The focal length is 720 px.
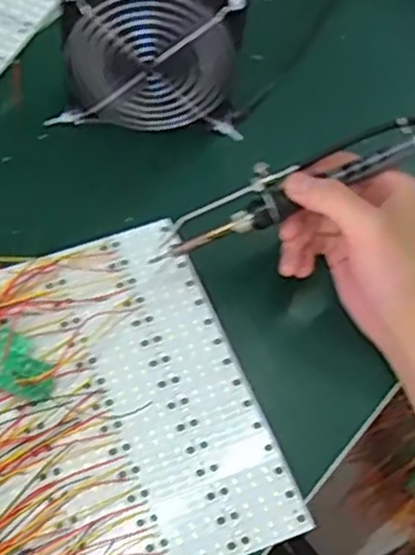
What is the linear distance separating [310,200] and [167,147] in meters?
0.158

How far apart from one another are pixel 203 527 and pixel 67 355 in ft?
0.471

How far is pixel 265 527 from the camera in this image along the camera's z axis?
41.7cm

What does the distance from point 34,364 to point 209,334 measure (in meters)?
0.118

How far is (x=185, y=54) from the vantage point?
51.6cm

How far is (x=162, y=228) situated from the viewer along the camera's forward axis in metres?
0.523

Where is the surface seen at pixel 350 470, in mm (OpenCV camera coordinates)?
(246, 332, 1221)

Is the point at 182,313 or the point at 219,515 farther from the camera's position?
the point at 182,313

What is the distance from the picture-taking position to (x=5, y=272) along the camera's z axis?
48.7 centimetres

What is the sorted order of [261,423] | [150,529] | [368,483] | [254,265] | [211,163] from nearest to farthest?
[150,529] < [261,423] < [254,265] < [211,163] < [368,483]

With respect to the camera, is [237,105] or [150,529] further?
[237,105]

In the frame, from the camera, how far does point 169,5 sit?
49.1cm

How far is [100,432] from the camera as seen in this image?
1.431 feet

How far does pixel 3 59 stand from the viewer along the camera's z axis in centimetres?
58.8

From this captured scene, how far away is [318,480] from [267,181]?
0.629 feet

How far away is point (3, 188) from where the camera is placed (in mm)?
544

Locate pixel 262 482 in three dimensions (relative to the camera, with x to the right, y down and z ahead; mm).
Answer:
(34, 126, 431)

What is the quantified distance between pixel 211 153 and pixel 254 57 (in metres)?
0.088

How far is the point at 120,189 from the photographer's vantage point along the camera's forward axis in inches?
22.70

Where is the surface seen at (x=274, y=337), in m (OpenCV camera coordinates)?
(0.045, 0.041, 0.485)

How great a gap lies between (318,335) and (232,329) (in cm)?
5.8

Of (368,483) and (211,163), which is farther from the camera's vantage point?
(368,483)

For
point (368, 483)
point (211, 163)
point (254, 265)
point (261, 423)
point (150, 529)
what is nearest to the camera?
point (150, 529)
